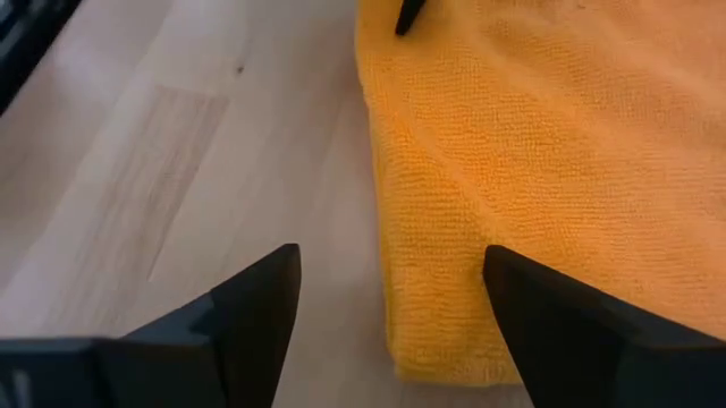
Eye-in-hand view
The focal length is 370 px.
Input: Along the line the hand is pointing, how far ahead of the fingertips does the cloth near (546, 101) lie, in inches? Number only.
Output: 2.1
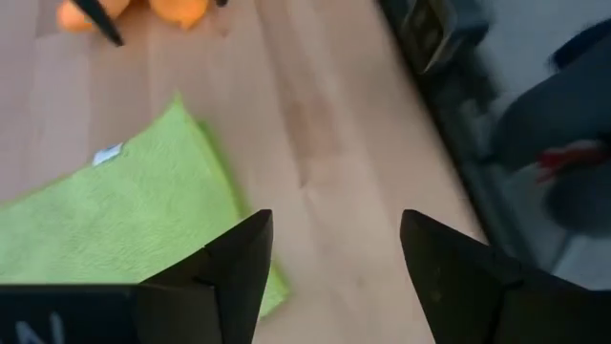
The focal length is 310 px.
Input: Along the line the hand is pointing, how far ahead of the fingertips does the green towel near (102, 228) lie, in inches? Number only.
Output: 3.2
